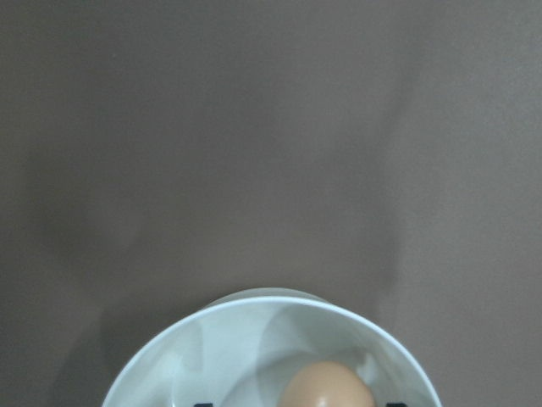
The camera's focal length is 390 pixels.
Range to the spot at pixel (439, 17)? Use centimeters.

~15.9 cm

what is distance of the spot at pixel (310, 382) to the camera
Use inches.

~6.1 in

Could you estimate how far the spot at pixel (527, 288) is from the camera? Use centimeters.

~17.2 cm

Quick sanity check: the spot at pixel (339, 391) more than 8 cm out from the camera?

Yes

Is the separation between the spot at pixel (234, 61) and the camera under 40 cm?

Yes

